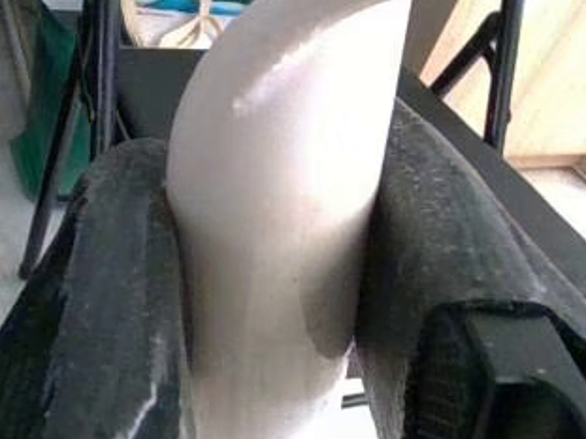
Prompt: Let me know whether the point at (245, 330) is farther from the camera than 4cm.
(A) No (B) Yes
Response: (B)

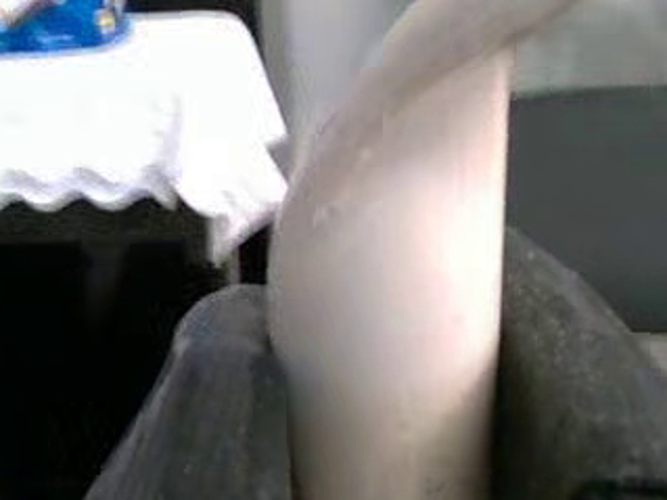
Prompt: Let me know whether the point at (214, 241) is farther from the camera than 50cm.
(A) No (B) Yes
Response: (B)

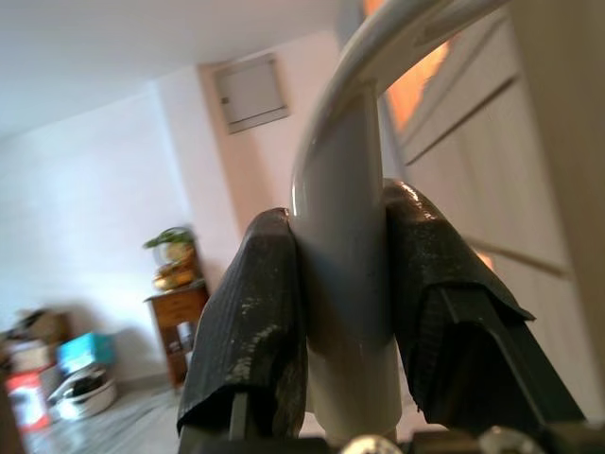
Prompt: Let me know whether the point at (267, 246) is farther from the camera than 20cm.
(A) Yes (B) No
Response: (B)

